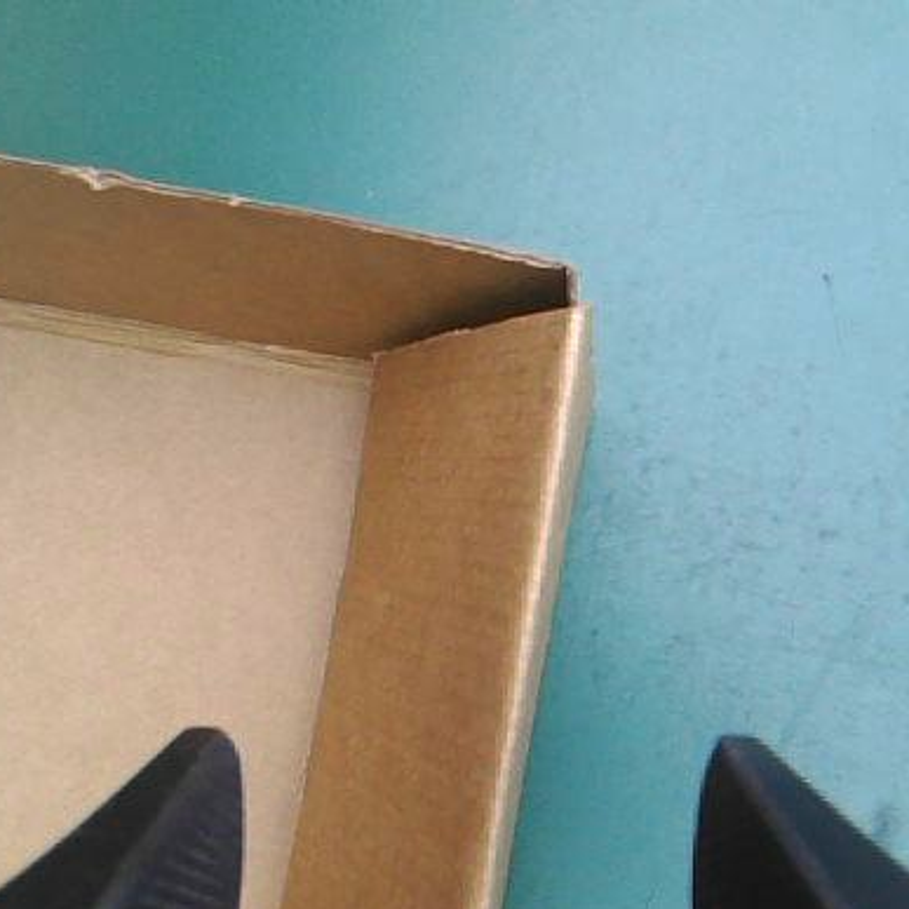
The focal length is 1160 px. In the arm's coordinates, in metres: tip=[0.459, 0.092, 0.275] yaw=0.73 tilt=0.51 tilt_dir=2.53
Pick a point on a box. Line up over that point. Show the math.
Box: at (95, 459)
Spot straight below the gripper: (519, 755)
Offset right in the image ≈ -0.129 m
Offset up in the image ≈ 0.073 m
Image right, in the arm's axes = (cos(yaw), sin(yaw)) = (cos(0.73), sin(0.73)) = (0.745, 0.667)
Image up, in the arm's axes = (-sin(yaw), cos(yaw)) = (-0.667, 0.745)
Move = offset right × image right + offset up × image up = -0.129 × (0.745, 0.667) + 0.073 × (-0.667, 0.745) = (-0.145, -0.032) m
New position = tip + move = (0.459, 0.092) + (-0.145, -0.032) = (0.314, 0.060) m
Length of the move = √((-0.145)² + (-0.032)²) = 0.148 m
Lined up to begin with (within 0.02 m)? 0.148 ≥ 0.02, so no
